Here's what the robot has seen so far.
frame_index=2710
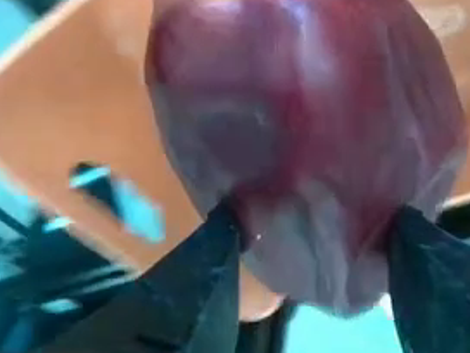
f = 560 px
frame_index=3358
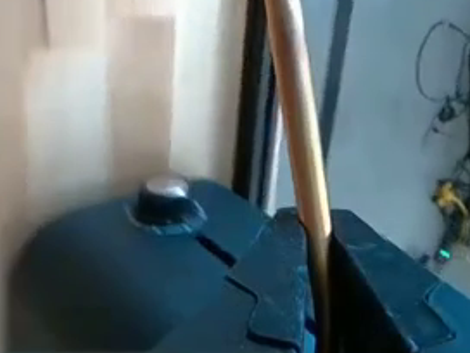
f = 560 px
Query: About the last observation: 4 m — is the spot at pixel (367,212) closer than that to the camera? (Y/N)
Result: Y.
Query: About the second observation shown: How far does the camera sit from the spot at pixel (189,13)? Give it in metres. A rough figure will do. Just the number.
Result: 0.32
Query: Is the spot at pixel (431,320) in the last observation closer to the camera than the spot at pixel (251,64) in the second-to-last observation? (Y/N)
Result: Y.
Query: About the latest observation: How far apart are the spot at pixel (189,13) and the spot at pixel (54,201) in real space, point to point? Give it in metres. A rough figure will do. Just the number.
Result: 0.13
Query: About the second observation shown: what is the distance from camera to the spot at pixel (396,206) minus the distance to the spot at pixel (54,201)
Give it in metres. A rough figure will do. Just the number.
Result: 1.89
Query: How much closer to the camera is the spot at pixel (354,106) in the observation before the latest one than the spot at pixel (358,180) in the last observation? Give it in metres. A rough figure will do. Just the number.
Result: 1.88
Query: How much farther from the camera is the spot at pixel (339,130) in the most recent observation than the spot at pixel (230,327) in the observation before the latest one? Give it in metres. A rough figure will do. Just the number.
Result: 1.72
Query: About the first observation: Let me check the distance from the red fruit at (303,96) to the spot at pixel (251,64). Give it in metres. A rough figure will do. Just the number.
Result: 0.01
